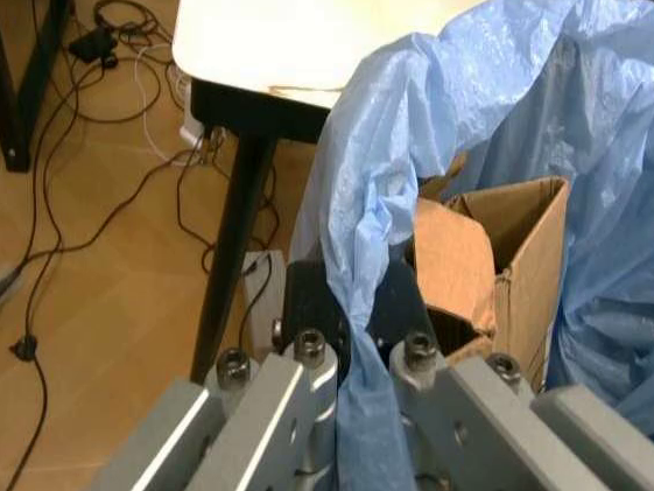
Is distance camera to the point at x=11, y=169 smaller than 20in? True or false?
false

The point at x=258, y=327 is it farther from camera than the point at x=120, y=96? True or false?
false

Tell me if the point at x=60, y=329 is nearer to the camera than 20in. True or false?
false

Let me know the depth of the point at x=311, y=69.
15.4in

